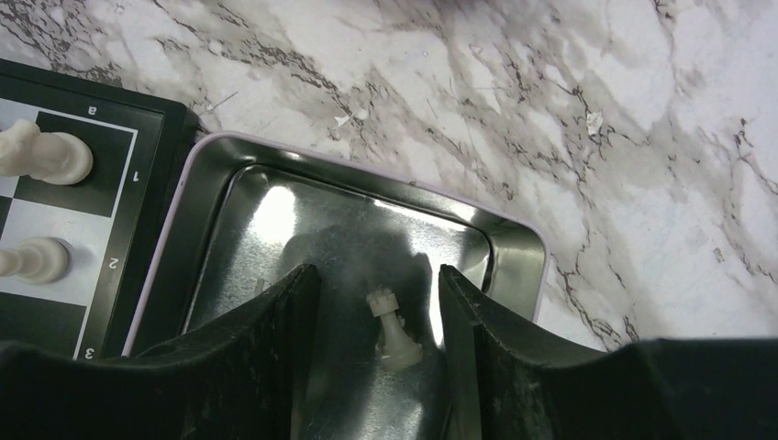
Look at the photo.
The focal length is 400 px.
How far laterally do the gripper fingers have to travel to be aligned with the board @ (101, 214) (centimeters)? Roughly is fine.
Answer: Roughly 10 cm left for the board @ (101, 214).
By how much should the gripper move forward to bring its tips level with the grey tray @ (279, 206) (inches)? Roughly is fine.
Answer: Still 1 in.
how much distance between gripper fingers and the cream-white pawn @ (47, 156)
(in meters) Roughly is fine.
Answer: About 0.11 m straight-line.
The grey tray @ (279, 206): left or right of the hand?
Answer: I'd say left.
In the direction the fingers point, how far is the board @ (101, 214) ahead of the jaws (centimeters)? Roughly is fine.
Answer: 1 cm ahead.
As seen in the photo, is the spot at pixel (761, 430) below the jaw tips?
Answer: Yes.
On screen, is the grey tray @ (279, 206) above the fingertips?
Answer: Yes.
